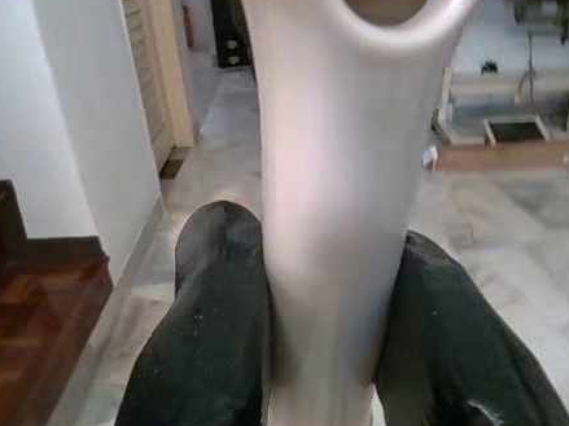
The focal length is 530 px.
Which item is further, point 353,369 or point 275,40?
point 353,369

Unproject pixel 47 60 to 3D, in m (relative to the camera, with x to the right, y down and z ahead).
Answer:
(-0.472, -0.305, 1.046)

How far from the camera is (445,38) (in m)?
0.06

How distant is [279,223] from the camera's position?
0.07 m

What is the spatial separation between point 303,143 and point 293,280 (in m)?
0.02

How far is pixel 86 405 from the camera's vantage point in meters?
1.08

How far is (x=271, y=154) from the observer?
67 millimetres

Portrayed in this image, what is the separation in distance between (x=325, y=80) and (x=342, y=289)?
0.098 feet

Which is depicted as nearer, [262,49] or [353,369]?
[262,49]

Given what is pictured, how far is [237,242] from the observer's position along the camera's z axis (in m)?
0.08

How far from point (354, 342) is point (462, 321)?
0.057 feet

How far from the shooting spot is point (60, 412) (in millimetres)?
996

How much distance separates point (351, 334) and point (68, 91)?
1188mm

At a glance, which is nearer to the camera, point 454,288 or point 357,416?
point 454,288

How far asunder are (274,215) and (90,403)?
3.820ft

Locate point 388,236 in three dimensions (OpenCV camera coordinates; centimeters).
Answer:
(1.4, 0.3, 7.1)

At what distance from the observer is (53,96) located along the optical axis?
1.08 meters

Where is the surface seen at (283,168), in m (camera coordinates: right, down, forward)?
(0.000, -0.006, 0.066)

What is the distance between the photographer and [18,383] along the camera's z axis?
0.92m

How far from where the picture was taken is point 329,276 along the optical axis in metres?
0.07
